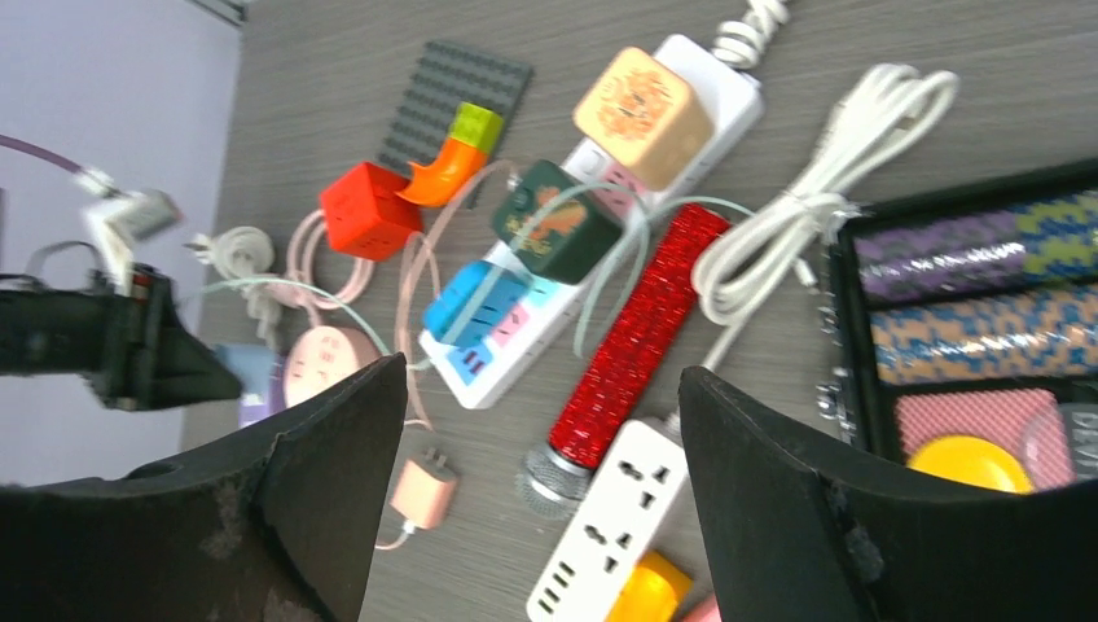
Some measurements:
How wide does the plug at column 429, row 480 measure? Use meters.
0.045
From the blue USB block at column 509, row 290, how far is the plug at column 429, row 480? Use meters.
0.169
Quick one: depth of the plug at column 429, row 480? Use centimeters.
44.1
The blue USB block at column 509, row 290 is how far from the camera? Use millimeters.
394
